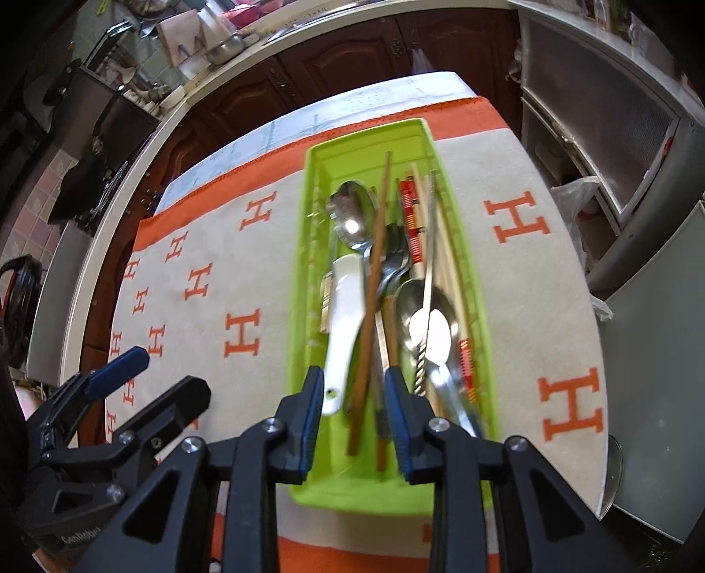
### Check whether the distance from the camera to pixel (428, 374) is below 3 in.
No.

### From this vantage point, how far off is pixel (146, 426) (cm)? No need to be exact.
9 cm.

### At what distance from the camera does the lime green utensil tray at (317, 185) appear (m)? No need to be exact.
0.22 m.

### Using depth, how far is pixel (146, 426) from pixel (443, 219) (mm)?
227 mm.

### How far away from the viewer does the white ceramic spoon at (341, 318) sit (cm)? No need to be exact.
19 cm.

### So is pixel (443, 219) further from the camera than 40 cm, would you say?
No.

